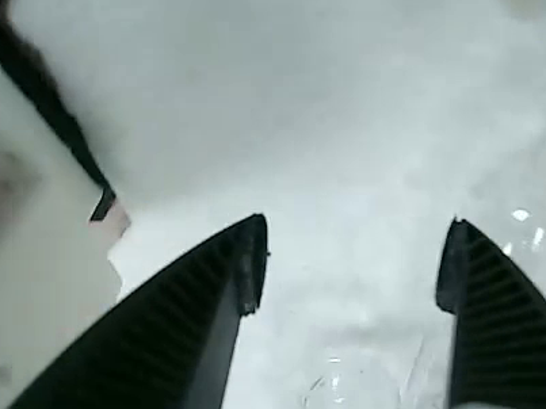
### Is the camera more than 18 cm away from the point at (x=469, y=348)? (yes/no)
no

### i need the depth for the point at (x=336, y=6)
17 cm

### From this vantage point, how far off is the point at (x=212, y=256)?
13 cm

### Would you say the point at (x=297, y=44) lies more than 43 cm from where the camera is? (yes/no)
no

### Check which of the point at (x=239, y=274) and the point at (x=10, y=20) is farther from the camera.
the point at (x=10, y=20)

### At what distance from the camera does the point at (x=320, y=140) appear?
19 cm

